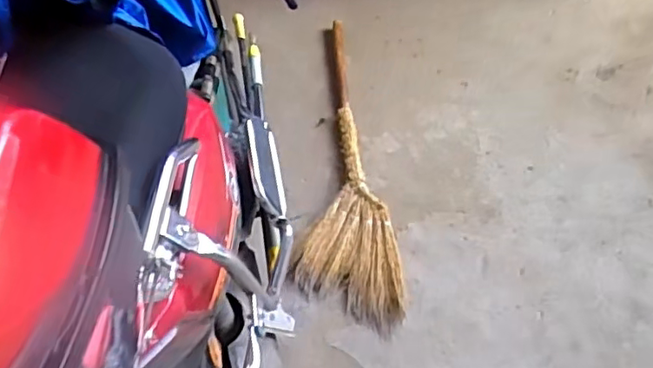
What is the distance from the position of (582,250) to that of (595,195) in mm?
232

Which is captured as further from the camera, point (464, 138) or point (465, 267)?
point (464, 138)

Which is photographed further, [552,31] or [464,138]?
[552,31]

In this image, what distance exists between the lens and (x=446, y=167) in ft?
6.07

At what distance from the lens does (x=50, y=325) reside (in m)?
0.40

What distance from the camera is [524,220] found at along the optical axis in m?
1.71

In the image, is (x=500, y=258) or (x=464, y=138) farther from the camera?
(x=464, y=138)

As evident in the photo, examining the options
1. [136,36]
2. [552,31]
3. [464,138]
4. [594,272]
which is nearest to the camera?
[136,36]

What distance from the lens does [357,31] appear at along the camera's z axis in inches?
88.27

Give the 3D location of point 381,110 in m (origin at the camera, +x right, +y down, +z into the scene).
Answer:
(0.201, -0.267, 2.201)

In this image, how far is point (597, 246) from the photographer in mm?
1623

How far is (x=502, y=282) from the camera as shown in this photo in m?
1.58

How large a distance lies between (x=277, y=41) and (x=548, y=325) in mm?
1254

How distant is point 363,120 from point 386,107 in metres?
0.16

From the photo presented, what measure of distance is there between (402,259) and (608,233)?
57.3cm

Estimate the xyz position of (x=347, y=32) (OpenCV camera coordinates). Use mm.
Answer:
(79, -562, 2243)

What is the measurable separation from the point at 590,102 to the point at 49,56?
1591mm

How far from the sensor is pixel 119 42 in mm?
1084

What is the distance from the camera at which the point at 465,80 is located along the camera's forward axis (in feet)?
7.08

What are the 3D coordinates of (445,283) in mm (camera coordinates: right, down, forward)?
(313, 263, 1598)

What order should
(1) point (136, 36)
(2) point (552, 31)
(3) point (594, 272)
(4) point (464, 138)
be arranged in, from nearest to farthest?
(1) point (136, 36), (3) point (594, 272), (4) point (464, 138), (2) point (552, 31)

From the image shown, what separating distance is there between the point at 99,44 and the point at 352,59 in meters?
1.27

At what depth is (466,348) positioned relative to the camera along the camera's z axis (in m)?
1.47
